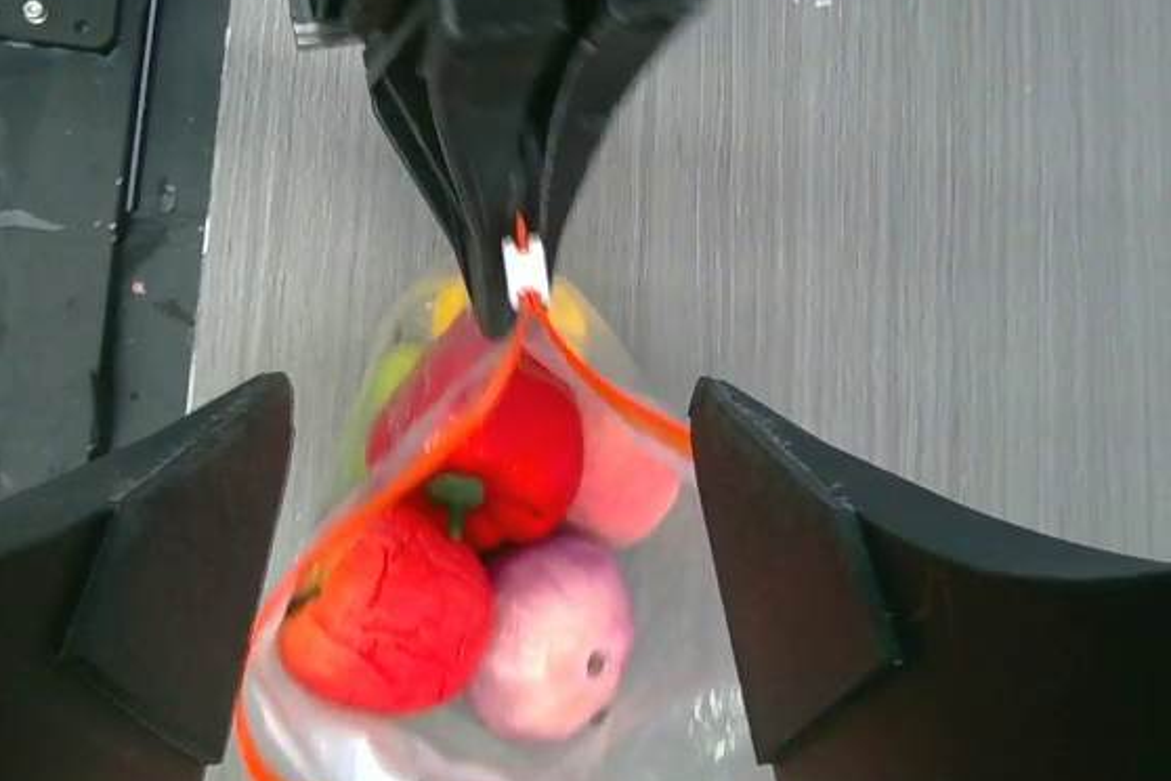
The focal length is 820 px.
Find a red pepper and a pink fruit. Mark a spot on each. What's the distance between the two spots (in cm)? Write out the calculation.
Red pepper: pixel (385, 628), depth: about 24.8 cm
Pink fruit: pixel (563, 639), depth: about 28.9 cm
Gap in the image plane: about 6.0 cm
Depth gap = 28.9 - 24.8 = 4.1 cm
Straight-line distance = sqrt(gap in the image plane^2 + depth gap^2) = sqrt(6.0^2 + 4.1^2) = 7.3 cm
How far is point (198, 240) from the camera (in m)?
0.41
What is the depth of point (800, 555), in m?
0.10
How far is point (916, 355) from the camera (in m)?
0.48
